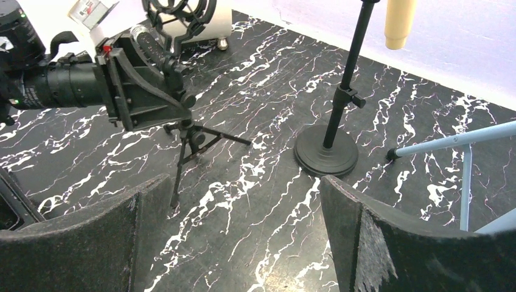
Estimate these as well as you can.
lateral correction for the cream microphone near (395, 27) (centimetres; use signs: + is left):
-18.2
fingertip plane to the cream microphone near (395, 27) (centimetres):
24.2
